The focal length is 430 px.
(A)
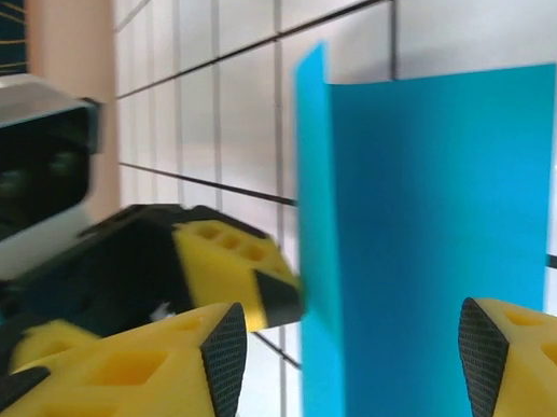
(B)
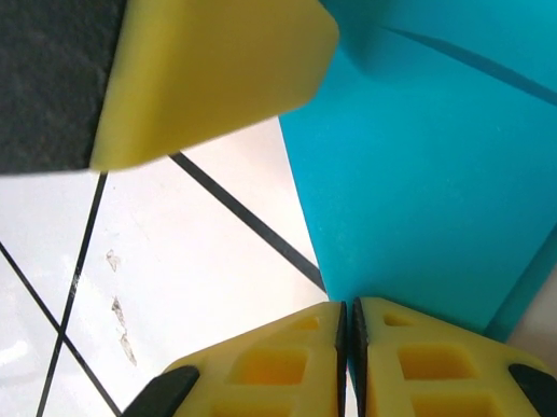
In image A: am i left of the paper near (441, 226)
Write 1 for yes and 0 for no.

1

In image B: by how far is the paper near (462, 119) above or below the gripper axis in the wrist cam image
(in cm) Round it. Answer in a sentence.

Moving 4 centimetres up aligns it.

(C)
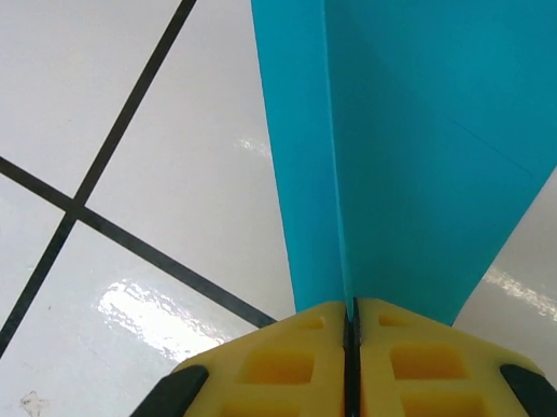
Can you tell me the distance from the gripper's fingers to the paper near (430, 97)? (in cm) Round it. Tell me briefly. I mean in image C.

6 centimetres away.

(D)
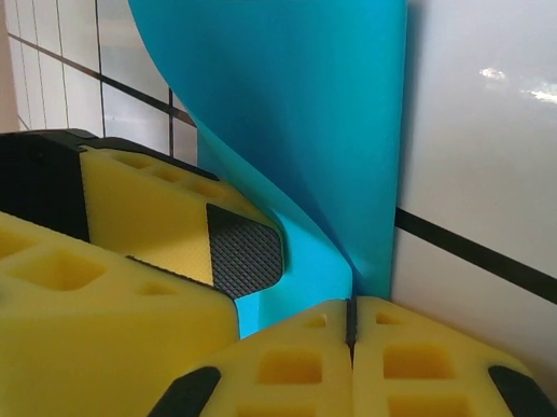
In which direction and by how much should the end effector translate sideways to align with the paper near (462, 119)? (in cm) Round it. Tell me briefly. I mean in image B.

2 centimetres to the right.

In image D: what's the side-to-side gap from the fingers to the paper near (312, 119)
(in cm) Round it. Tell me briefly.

Probably 1 centimetre to the left.

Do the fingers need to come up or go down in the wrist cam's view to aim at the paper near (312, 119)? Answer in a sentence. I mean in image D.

The answer is up.

